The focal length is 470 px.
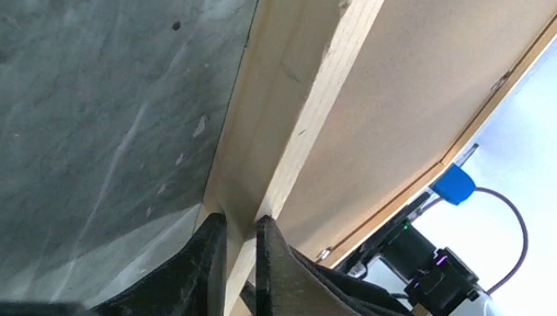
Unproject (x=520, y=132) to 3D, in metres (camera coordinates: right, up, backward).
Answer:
(0.401, 0.042, -0.799)

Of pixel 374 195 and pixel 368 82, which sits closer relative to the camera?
pixel 368 82

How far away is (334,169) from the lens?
235 mm

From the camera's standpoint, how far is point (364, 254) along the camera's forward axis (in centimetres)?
60.5

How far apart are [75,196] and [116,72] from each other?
1.29 inches

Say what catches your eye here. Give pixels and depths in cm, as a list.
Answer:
- light-wood rail (314, 45): 9.8 cm

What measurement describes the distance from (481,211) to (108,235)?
877mm

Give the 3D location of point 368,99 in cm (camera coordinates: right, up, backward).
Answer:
(3.6, 2.4, -19.4)

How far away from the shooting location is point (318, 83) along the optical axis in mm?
104

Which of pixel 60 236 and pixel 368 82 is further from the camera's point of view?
pixel 368 82

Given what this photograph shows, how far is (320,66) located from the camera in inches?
3.93

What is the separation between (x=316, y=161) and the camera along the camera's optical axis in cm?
20.2

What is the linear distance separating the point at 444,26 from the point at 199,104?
0.423 feet

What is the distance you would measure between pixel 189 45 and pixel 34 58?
0.105 feet

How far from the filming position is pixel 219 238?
0.397ft

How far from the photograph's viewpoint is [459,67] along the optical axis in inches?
10.65

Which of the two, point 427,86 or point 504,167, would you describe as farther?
point 504,167

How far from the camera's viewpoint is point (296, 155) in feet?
0.405
